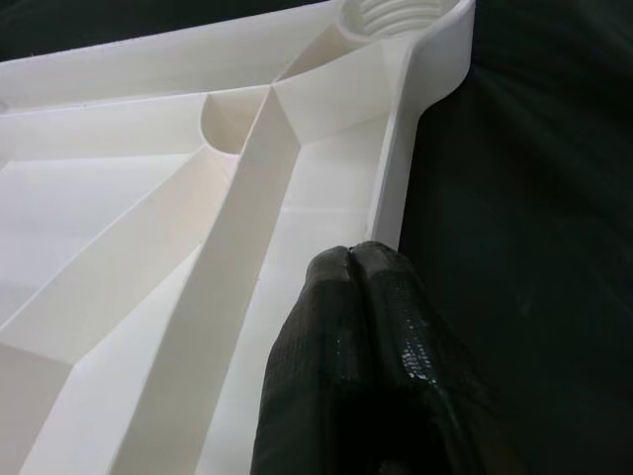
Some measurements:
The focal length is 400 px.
Operator: What's the z-distance of the surface at (625, 243) from the camera? Tell me briefly.
Robot: About 10.7 centimeters from the camera.
Operator: distance from camera to the surface at (605, 221)? Tell me briefly.
Robot: Roughly 11.2 centimeters.
Operator: Please tell me the depth of the surface at (621, 282) as seen from the camera. Tell me briefly.
Robot: It's 10.2 centimeters away.
Operator: camera to the surface at (552, 254) distance pls
Tell me briefly.
Robot: Roughly 11.1 centimeters from the viewpoint.
Operator: How far into the scene is the surface at (163, 190), counting from the camera? Tell me briefly.
Robot: About 12.2 centimeters.
Operator: So how far away from us is the surface at (558, 275) in this picture? Tell me briefly.
Robot: About 10.8 centimeters from the camera.
Operator: Guess how far the surface at (555, 284) is from the lens. Tell me briefly.
Robot: Somewhere near 10.7 centimeters.
